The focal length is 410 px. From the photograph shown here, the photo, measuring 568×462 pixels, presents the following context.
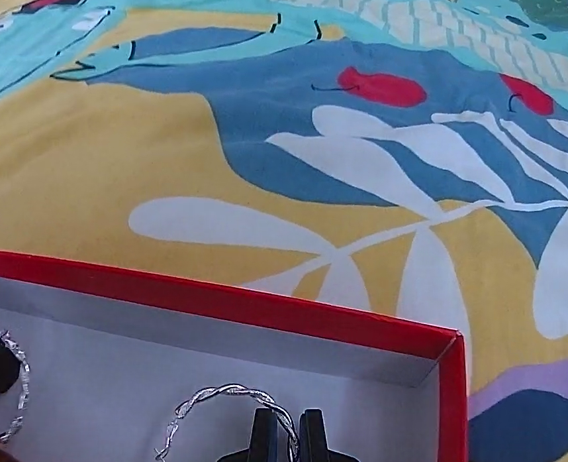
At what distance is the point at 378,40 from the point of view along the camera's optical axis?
0.338 meters

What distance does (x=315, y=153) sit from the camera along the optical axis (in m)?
0.207

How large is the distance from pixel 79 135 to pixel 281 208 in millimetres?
140

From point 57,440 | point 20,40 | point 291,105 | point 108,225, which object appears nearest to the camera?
point 57,440

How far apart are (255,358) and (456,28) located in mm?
433

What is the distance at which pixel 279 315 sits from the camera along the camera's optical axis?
0.380 feet

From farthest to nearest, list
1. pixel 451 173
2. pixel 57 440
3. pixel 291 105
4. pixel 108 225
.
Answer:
pixel 291 105 > pixel 451 173 > pixel 108 225 > pixel 57 440

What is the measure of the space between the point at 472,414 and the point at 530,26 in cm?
65.8

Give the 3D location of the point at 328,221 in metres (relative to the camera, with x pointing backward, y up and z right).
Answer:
(-0.178, 0.004, 0.019)

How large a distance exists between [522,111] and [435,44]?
12.0 centimetres

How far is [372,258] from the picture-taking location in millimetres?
166

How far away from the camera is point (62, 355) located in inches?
5.25

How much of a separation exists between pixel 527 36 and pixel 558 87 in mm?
196

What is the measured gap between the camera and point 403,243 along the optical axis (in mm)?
171

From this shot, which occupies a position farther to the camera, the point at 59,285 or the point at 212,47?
the point at 212,47

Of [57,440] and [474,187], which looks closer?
[57,440]

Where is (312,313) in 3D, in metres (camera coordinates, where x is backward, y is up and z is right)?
(-0.113, -0.023, 0.008)

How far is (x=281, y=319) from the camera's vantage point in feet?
0.383

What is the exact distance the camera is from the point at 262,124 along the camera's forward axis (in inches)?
8.84

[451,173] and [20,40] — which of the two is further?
[20,40]

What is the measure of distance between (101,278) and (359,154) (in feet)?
0.459

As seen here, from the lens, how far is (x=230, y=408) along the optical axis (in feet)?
0.411

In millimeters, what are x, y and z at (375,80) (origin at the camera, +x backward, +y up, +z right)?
(-279, 111, 64)
